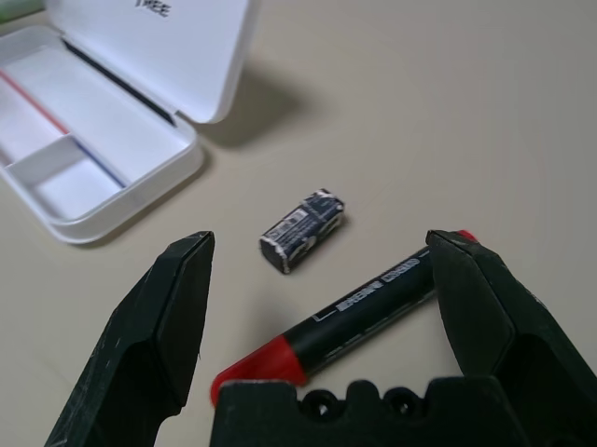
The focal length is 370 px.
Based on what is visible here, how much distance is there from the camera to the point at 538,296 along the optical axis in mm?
153

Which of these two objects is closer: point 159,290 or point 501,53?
point 159,290

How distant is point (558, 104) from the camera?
22.8cm

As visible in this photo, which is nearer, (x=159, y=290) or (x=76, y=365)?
(x=159, y=290)

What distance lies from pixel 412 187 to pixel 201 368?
0.433 ft

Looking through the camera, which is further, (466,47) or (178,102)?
(466,47)

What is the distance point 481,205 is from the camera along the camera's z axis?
182 millimetres

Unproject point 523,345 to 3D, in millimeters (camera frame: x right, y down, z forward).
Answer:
(47, 25, 74)

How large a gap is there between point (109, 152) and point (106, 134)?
1.6cm

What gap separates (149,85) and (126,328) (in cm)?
19.4

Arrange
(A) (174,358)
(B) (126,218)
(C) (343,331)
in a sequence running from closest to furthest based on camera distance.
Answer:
(A) (174,358), (C) (343,331), (B) (126,218)

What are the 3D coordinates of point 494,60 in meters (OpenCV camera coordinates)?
(0.143, -0.116, 0.259)

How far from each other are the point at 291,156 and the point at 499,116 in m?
0.13

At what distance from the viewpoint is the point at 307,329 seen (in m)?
0.13

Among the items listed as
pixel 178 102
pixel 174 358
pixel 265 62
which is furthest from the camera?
pixel 265 62

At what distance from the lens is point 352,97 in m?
0.24

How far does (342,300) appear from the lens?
0.14 meters

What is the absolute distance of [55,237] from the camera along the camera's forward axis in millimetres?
178

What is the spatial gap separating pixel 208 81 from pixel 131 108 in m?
0.06

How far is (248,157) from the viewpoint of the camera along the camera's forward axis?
0.21 metres

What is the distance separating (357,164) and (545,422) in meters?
0.15

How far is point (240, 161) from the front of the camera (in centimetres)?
20.5

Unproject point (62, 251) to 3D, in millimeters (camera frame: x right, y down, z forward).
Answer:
(-109, 13, 173)
